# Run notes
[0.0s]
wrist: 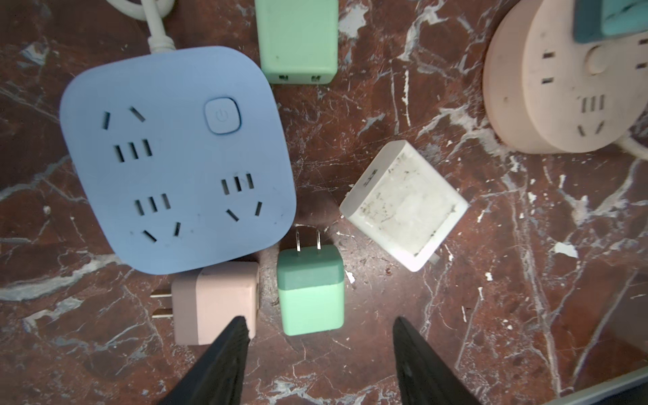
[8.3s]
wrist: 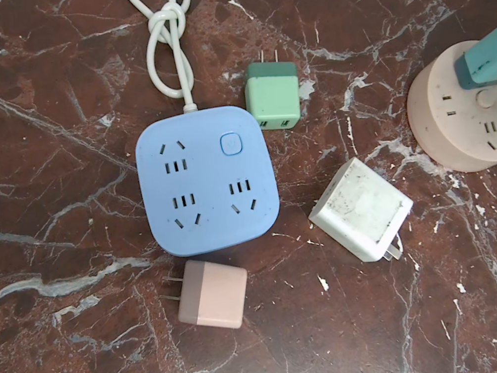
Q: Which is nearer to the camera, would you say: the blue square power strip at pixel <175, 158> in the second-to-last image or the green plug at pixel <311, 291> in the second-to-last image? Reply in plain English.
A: Comparing the blue square power strip at pixel <175, 158> in the second-to-last image with the green plug at pixel <311, 291> in the second-to-last image, the nearer to the camera is the blue square power strip.
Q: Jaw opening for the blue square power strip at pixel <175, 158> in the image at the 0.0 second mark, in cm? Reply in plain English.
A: Measured across, the blue square power strip at pixel <175, 158> in the image at the 0.0 second mark comes to 9.8 cm.
